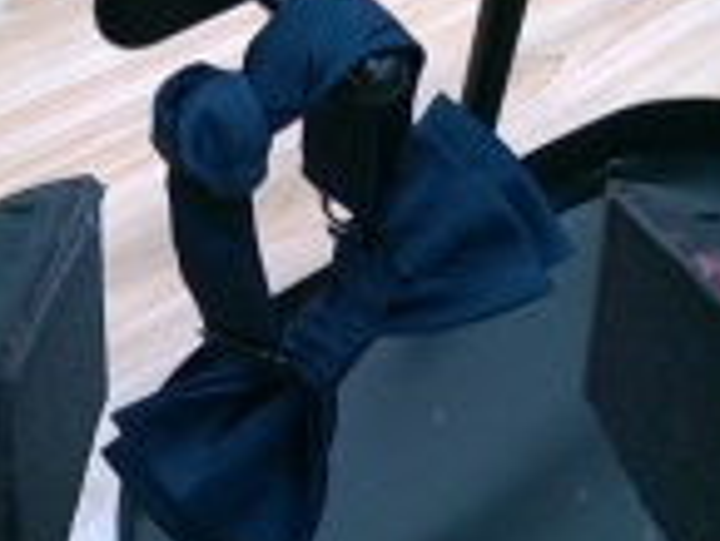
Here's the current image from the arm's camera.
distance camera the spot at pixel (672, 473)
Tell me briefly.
Somewhere near 92 mm.
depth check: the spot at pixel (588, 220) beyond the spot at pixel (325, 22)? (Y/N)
Y
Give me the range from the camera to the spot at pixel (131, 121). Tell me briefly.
It's roughly 416 mm from the lens.
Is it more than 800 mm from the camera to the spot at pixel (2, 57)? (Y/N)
N
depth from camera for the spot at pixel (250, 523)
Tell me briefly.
The spot at pixel (250, 523) sits about 245 mm away.
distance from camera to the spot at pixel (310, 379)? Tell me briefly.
Its depth is about 237 mm.
